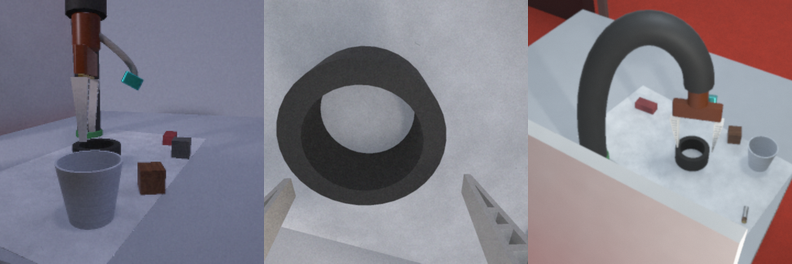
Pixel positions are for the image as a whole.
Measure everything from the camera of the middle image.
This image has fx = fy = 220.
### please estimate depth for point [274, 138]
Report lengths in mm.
about 189 mm

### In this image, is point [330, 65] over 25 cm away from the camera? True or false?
false

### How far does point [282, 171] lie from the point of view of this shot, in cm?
about 20.5 cm

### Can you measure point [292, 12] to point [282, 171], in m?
about 0.134 m

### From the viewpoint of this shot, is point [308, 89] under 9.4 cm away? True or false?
false

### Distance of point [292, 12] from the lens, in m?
about 0.146 m

